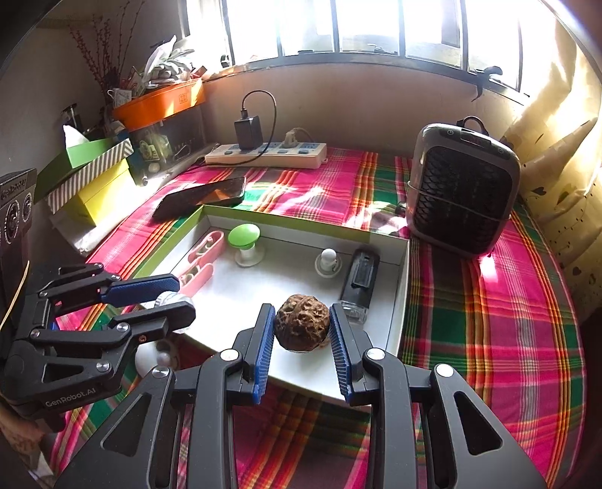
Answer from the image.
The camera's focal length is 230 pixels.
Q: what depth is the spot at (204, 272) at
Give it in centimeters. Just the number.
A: 22.0
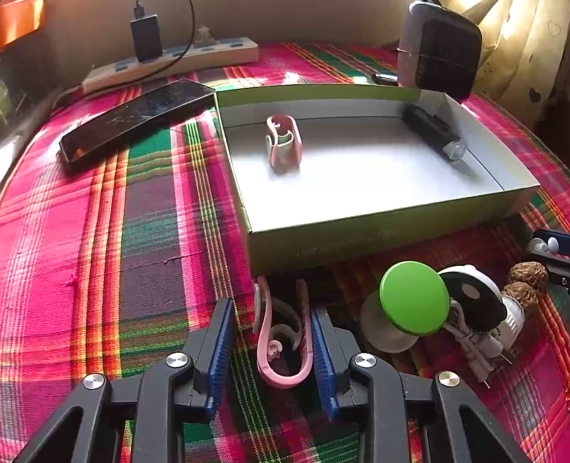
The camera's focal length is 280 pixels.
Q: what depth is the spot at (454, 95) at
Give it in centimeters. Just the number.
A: 29.1
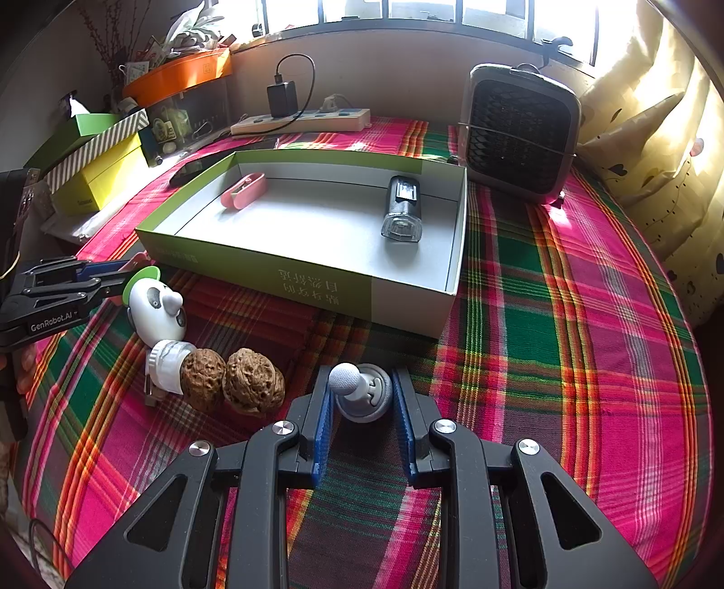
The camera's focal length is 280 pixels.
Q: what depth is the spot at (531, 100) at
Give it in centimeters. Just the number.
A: 15.8
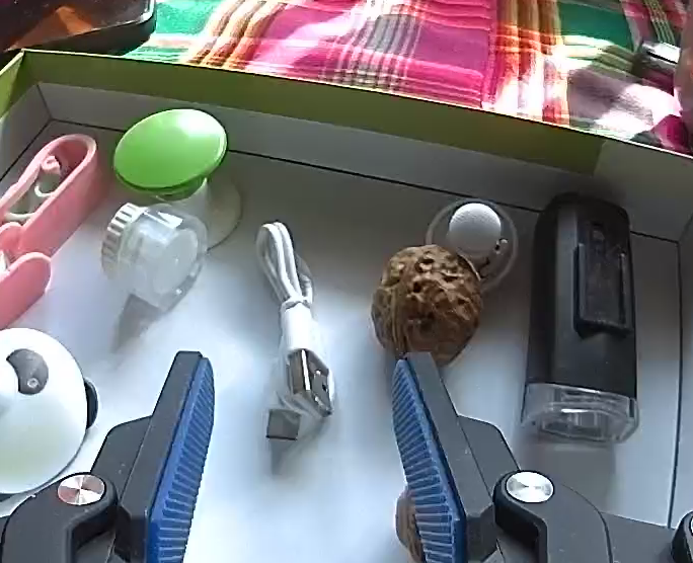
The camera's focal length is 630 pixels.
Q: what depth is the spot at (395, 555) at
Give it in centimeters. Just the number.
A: 13.4
